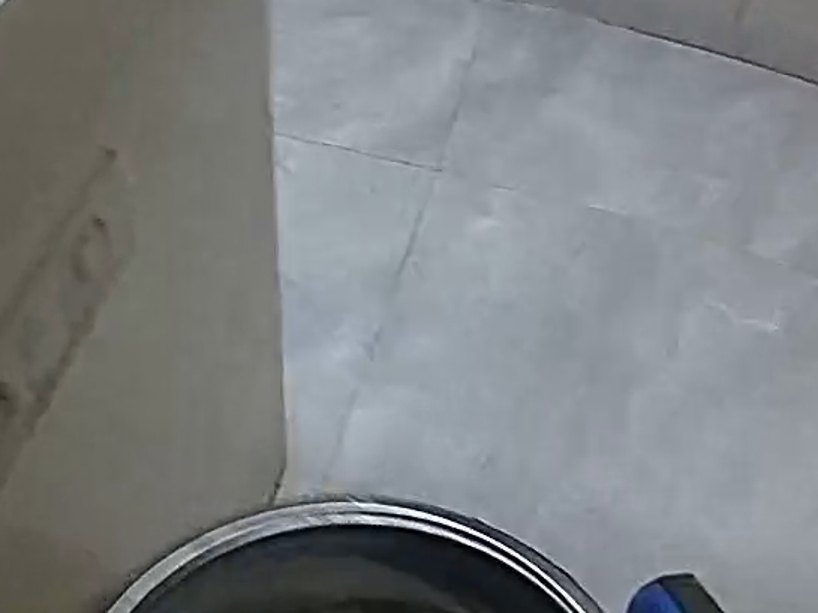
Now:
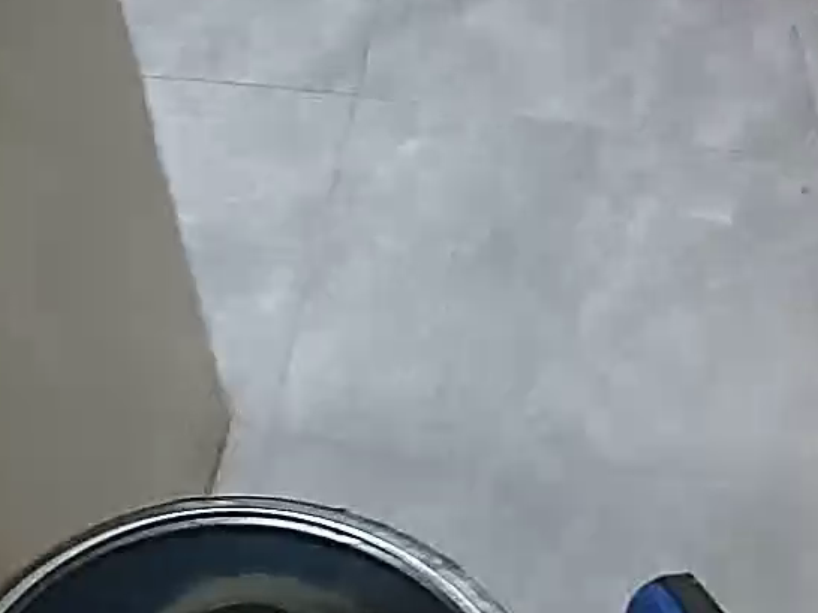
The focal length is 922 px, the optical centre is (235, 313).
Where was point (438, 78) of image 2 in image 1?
[515, 163]
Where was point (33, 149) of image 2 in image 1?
[184, 168]
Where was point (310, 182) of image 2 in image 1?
[385, 246]
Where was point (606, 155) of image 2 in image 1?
[668, 254]
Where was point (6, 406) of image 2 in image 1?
[124, 407]
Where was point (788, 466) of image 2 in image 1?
[811, 568]
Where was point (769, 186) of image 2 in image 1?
out of view
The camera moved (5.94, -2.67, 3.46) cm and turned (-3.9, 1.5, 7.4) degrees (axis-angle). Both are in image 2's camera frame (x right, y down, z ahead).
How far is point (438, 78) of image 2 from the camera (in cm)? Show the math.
In image 1: (515, 163)
Lens distortion: too large to triangulate
Depth ≈ 140.1 cm
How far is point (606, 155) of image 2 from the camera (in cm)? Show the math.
In image 1: (668, 254)
Lens distortion: too large to triangulate
Depth ≈ 127.9 cm
